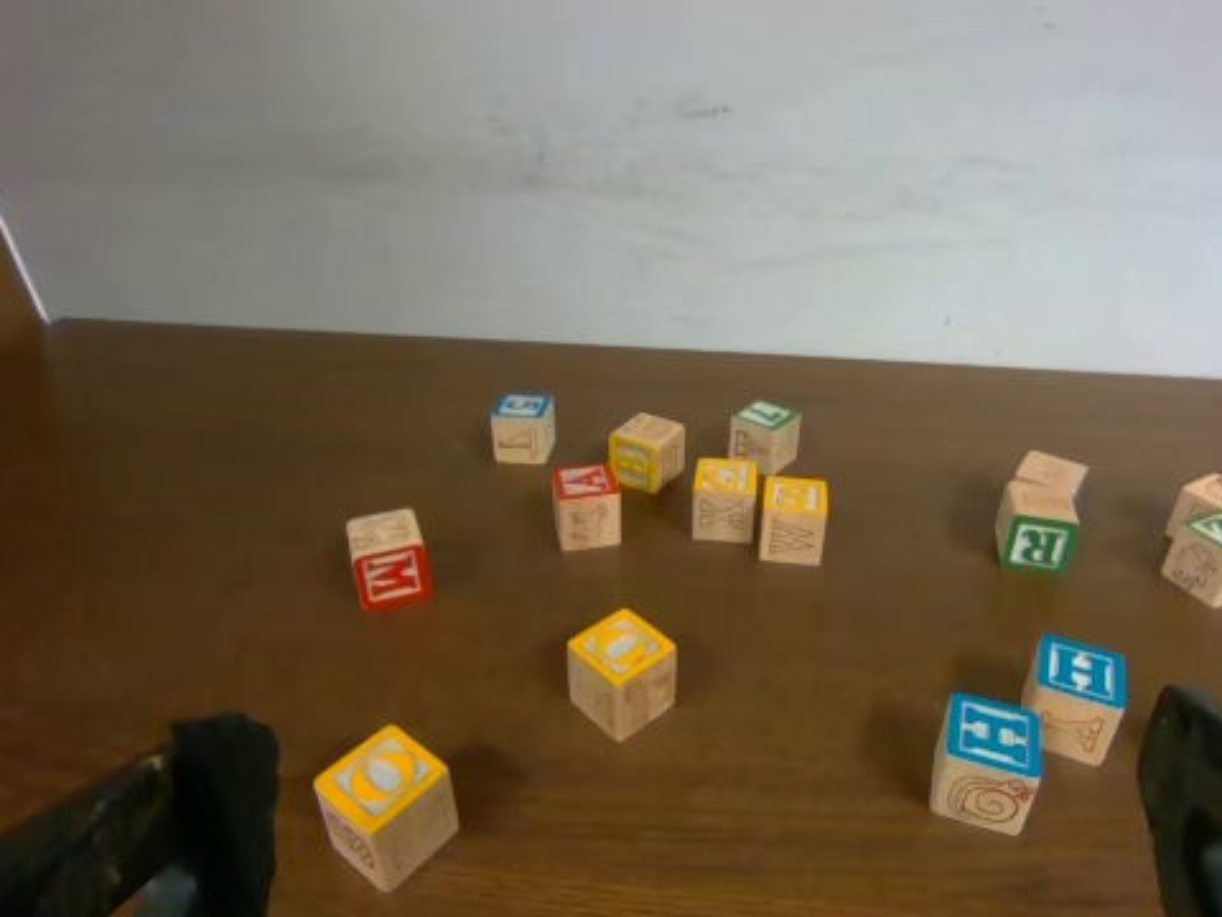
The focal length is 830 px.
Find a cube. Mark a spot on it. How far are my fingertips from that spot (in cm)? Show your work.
Where the fingertips would meet: at (674, 752), depth ≈ 9.5 cm
Cube: at (385, 793), depth ≈ 25.0 cm
Ahead = object depth - fingertip depth = 25.0 - 9.5 = 15.5 cm
Right of the fingertips ≈ -8.9 cm
Down from the fingertips ≈ 6.8 cm
Straight-line distance = √(ahead² + right² + down²) = √(15.5² + (-8.9)² + 6.8²) = 19.1 cm
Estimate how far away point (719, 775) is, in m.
0.30
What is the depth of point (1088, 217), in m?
0.56
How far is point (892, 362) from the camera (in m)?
0.61
